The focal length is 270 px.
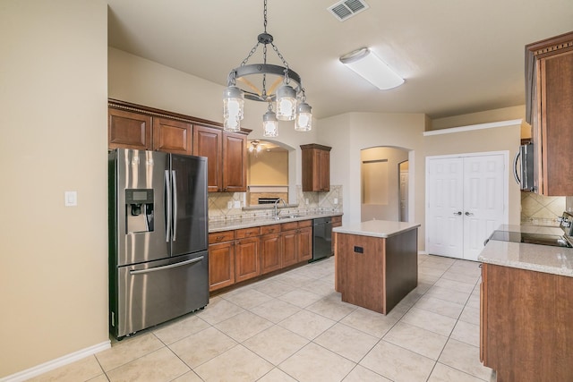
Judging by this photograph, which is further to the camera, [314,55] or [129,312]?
[314,55]

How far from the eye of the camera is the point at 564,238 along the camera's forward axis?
253 centimetres

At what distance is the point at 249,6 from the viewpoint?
2350 millimetres

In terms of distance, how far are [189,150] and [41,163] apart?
1.49m

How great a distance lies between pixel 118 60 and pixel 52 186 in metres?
1.84

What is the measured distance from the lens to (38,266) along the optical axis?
2.02m

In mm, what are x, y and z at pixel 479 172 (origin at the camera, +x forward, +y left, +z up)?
(4883, -3546, 346)

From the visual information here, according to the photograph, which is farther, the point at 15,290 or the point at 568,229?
the point at 568,229

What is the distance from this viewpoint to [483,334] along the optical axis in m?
1.87

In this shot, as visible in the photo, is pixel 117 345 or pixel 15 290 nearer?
pixel 15 290

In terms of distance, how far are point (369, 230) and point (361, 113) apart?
3.24m

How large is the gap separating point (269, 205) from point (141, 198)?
2698mm

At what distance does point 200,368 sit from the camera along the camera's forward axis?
6.77 feet

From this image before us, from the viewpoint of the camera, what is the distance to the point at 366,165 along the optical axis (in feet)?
26.7

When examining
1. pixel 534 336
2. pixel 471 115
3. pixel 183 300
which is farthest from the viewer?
pixel 471 115

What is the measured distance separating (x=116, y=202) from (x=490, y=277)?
3.00 meters

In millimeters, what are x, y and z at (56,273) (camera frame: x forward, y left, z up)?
(2088, 1805, -647)

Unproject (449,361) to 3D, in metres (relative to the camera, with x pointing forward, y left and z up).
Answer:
(2.13, -1.31, -1.37)

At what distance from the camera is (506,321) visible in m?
1.77

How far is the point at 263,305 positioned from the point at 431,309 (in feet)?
6.39

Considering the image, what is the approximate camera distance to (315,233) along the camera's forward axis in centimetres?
491

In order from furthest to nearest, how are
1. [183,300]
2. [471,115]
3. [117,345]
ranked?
[471,115], [183,300], [117,345]

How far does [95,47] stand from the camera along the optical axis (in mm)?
2281
